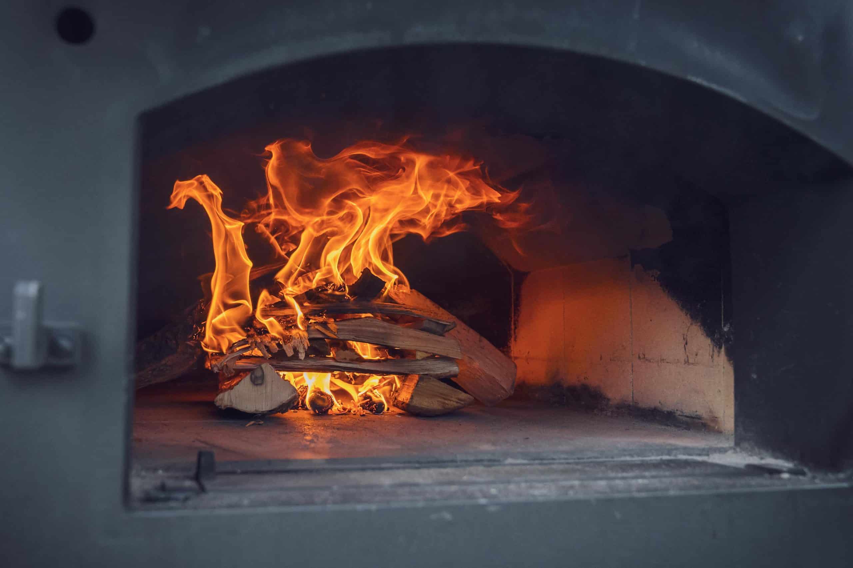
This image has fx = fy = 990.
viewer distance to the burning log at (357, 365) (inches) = 49.5
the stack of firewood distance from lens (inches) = 50.6
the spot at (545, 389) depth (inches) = 59.0
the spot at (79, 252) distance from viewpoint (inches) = 32.8
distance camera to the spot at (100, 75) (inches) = 33.1
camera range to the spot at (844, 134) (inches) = 37.5
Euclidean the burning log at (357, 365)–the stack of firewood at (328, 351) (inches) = 2.0
